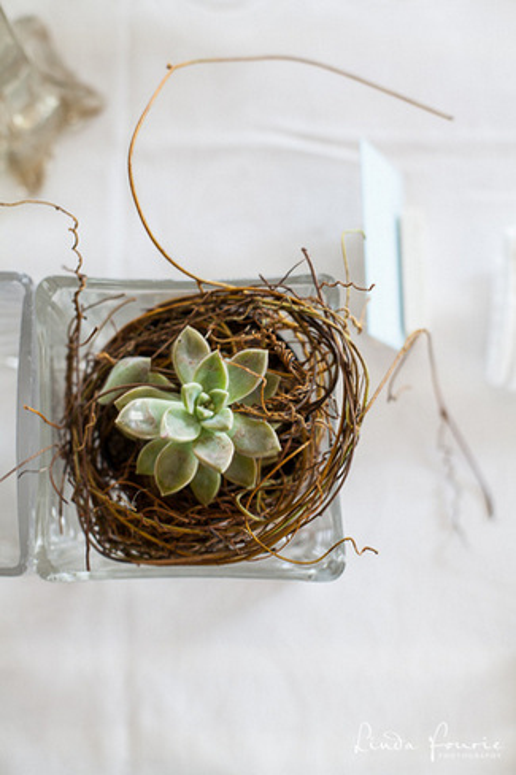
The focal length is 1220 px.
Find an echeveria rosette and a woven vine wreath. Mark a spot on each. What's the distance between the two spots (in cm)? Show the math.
Echeveria rosette: at (196, 416), depth ≈ 37.9 cm
Woven vine wreath: at (211, 413), depth ≈ 37.7 cm
Gap in the image plane ≈ 0.5 cm
Depth gap = 37.9 - 37.7 = 0.2 cm
Distance = sqrt(gap in the image plane^2 + depth gap^2) = sqrt(0.5^2 + 0.2^2) = 0.5 cm
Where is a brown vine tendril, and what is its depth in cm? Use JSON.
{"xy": [242, 61], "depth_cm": 49.5}
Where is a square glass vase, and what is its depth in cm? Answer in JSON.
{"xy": [48, 400], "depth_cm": 42.4}
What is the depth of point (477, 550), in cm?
48.4
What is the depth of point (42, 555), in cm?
42.4
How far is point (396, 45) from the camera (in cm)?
49.5
